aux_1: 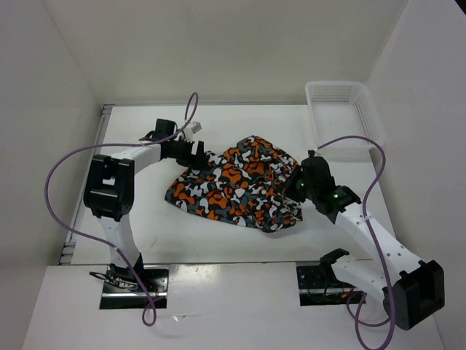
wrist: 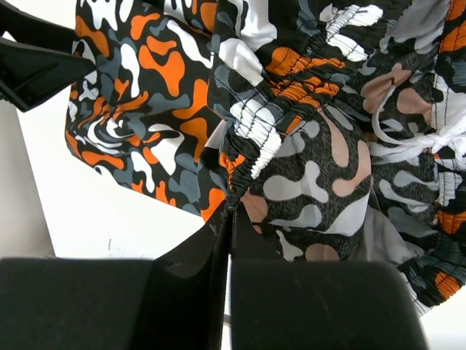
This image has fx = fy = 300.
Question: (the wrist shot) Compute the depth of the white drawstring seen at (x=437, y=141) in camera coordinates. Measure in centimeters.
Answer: 18.7 cm.

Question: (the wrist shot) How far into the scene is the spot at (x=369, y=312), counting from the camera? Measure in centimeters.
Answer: 2.9 cm.

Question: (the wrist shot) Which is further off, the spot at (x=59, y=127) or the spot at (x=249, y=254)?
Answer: The spot at (x=59, y=127).

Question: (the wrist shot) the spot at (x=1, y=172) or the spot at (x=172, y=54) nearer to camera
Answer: The spot at (x=172, y=54).

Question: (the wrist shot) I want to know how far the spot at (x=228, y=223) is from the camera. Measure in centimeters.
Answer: 11.2 cm.

